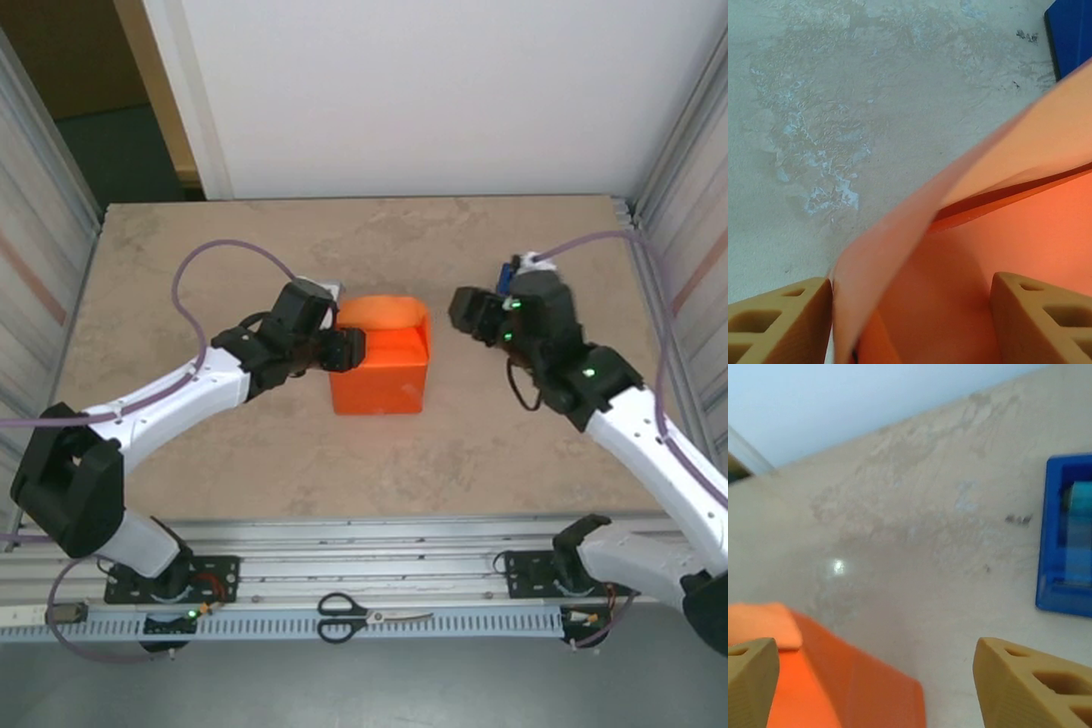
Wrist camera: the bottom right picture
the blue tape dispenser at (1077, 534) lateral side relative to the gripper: right
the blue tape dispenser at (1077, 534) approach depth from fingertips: 17.5 cm
